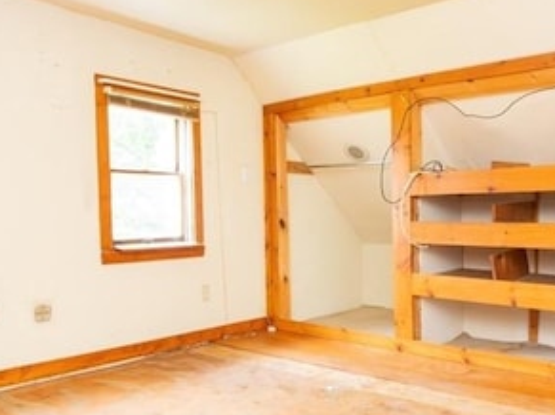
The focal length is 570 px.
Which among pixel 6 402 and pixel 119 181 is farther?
pixel 119 181

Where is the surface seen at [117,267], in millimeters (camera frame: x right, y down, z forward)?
(-1024, 400, 3774)

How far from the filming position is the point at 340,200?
17.0ft

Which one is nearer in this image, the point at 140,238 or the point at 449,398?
the point at 449,398

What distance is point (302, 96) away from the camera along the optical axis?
444cm

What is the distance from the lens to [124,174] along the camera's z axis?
390cm

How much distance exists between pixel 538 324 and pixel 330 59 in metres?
2.43

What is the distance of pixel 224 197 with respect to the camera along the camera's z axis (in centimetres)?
444

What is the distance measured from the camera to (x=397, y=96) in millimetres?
3846

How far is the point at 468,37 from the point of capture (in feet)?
11.0

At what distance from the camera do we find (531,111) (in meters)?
3.50

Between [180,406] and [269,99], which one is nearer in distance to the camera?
[180,406]

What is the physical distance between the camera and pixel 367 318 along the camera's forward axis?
190 inches

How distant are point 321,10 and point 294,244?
2.05 metres

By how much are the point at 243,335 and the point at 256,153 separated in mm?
1480

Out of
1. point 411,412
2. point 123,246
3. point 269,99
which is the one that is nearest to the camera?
point 411,412

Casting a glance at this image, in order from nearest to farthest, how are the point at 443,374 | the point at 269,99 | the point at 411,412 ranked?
the point at 411,412
the point at 443,374
the point at 269,99

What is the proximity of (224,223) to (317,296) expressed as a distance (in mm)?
1210

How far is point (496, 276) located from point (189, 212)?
2.21 metres

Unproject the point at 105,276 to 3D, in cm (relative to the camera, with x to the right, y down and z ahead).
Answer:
(-108, 45, 371)

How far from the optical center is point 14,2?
3.38 m

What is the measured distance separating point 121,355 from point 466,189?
2459 mm

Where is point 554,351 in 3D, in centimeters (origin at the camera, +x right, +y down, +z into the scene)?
(194, 101, 376)
